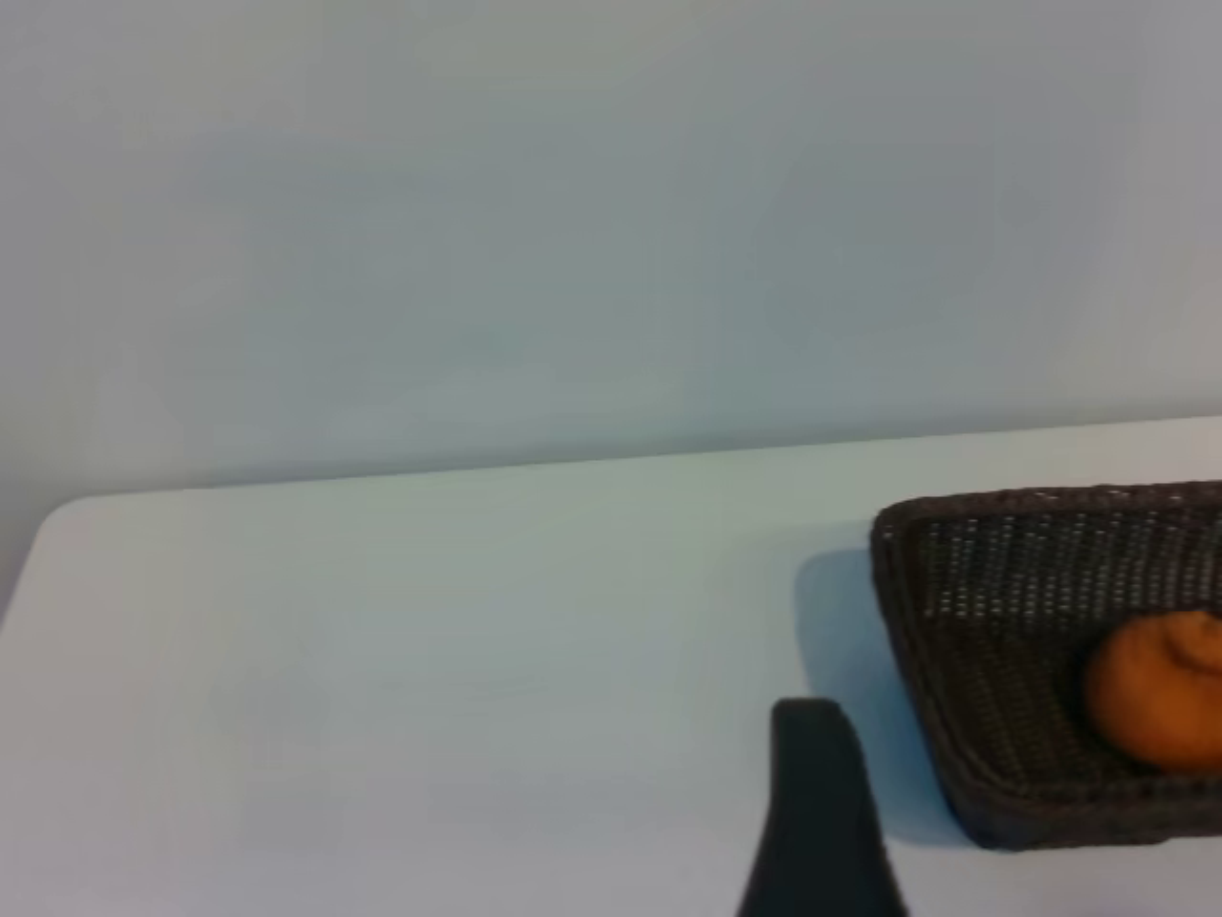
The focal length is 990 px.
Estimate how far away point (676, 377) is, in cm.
78.5
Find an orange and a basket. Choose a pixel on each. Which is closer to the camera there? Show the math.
Orange: at (1158, 692), depth: about 54.9 cm
Basket: at (1032, 511), depth: about 62.6 cm
Compare the depths: 54.9 < 62.6
Answer: orange
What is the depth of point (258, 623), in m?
0.643
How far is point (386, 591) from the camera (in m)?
0.666
